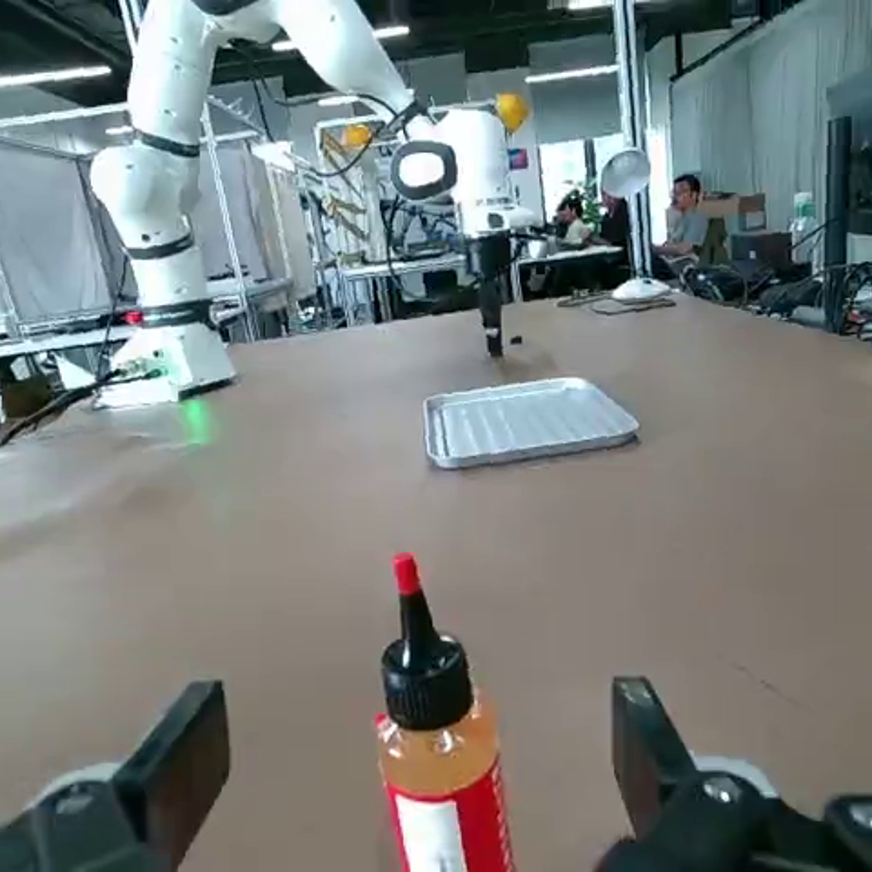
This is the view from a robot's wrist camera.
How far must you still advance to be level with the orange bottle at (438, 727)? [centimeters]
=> 2.1 centimeters in the pointing direction.
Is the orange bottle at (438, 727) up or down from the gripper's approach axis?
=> Shift down.
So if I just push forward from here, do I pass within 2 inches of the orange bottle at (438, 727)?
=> Yes
